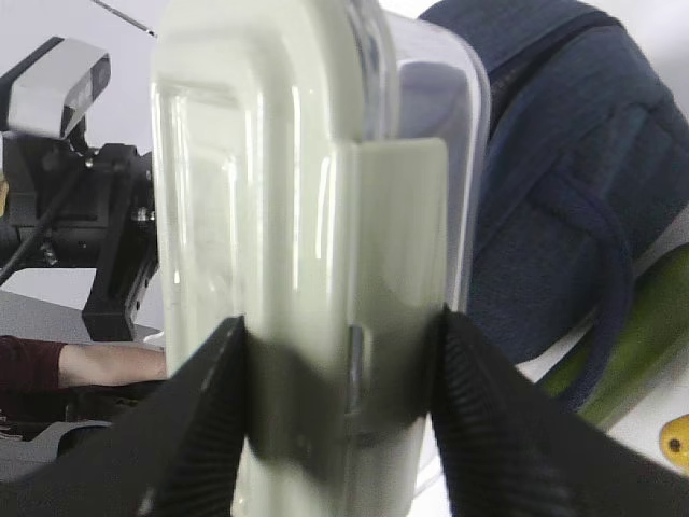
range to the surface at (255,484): 0.114 meters.
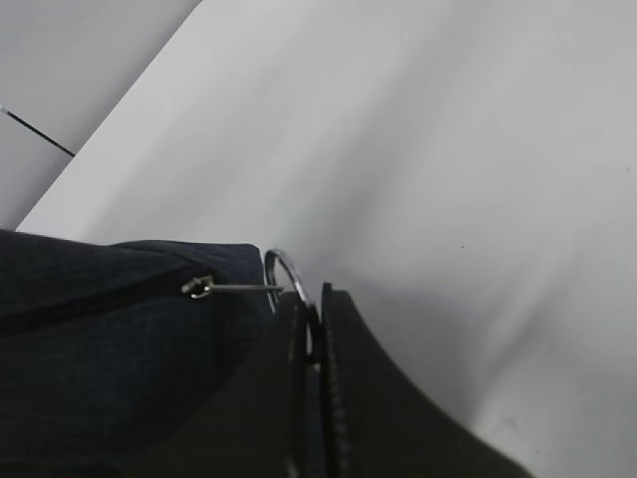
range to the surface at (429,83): 0.296 meters.
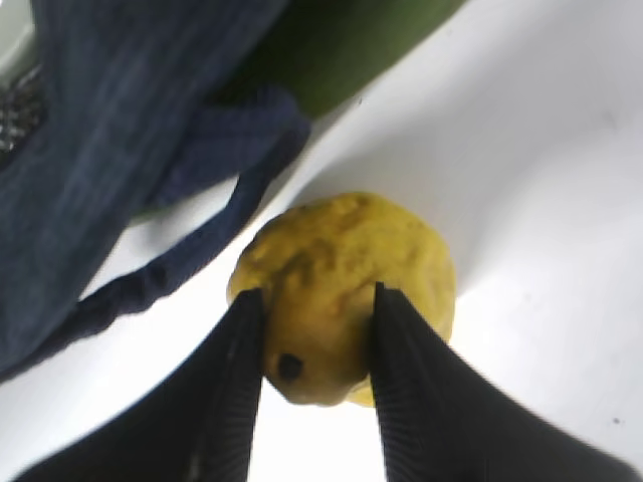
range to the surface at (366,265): 0.131 meters.
